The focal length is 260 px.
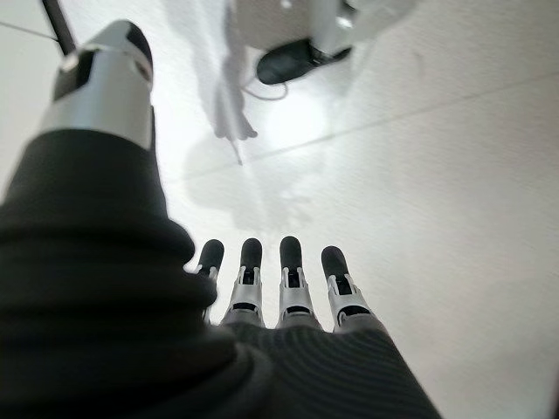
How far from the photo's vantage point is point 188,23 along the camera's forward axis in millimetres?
468

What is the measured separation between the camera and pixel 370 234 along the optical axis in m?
0.614

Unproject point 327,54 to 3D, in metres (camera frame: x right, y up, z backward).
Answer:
(0.120, 0.275, -0.451)

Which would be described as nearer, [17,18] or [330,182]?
[17,18]

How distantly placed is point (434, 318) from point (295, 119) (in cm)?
63.2

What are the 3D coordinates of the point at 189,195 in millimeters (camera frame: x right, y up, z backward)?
(-157, 40, -592)

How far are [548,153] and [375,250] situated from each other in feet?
1.338

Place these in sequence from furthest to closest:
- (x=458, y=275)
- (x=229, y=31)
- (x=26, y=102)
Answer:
(x=458, y=275) → (x=229, y=31) → (x=26, y=102)

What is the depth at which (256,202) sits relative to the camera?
0.595 meters

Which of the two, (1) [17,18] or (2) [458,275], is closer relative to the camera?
(1) [17,18]

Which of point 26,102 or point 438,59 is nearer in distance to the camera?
point 26,102

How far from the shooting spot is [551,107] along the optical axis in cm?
50.3

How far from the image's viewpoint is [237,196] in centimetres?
59.1

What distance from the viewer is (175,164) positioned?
1.862 ft

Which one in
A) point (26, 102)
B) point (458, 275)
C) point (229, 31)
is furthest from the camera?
point (458, 275)

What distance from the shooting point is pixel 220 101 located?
1.703 feet

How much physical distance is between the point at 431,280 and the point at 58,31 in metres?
0.925

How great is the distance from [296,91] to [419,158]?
29.7cm

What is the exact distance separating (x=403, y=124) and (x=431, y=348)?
2.046ft

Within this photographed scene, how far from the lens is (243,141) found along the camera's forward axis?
0.548 m

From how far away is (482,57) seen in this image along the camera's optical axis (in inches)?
18.96

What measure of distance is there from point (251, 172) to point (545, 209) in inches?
26.34

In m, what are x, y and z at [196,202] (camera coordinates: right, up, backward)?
(-0.143, 0.024, -0.598)
